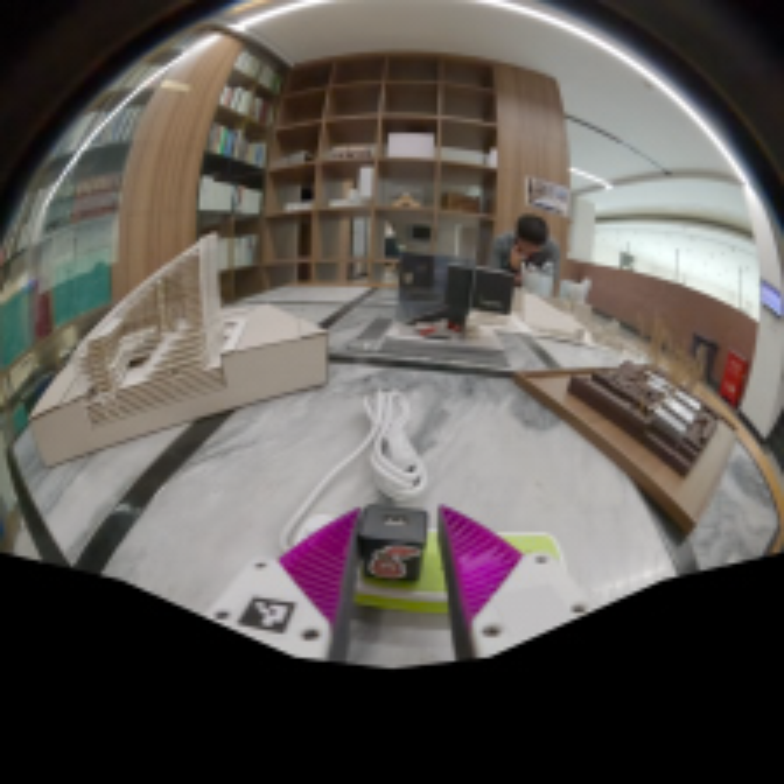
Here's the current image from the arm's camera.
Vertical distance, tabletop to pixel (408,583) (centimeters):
3.0
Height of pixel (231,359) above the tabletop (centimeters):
7.6
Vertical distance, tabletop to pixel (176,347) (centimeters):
11.0
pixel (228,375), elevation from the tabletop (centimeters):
5.5
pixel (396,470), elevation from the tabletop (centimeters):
3.4
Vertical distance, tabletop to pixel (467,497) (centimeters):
0.0
